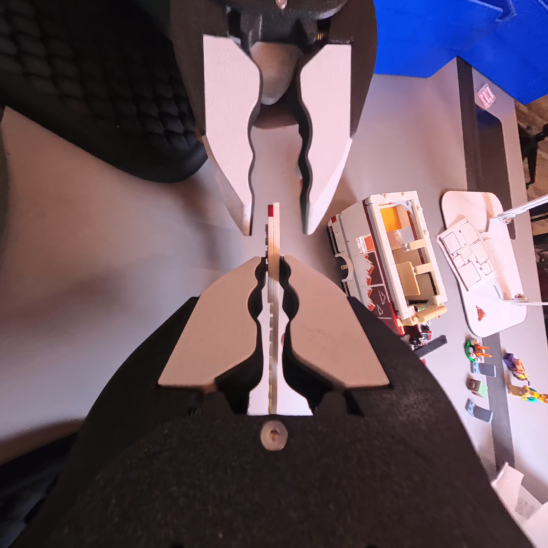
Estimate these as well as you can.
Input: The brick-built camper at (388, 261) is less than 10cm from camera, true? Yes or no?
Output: No.
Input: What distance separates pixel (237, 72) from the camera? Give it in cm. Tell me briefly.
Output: The depth is 10.9cm.
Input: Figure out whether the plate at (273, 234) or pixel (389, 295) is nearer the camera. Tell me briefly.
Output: The nearer one is the plate at (273, 234).
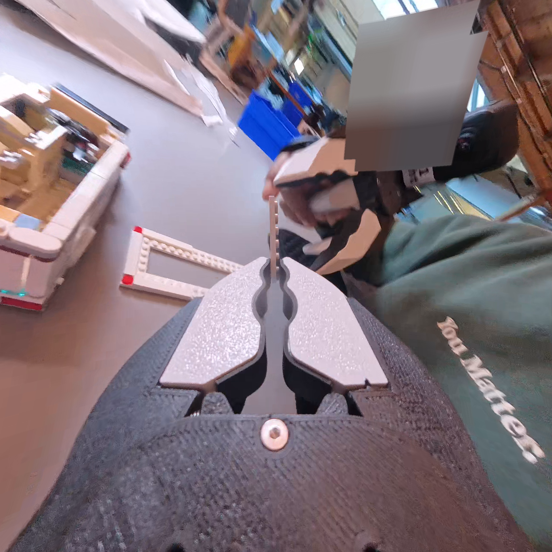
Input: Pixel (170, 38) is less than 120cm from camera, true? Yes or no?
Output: Yes.
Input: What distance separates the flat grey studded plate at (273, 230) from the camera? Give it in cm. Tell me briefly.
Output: The depth is 13.6cm.
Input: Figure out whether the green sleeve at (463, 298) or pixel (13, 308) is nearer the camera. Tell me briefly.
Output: The nearer one is pixel (13, 308).
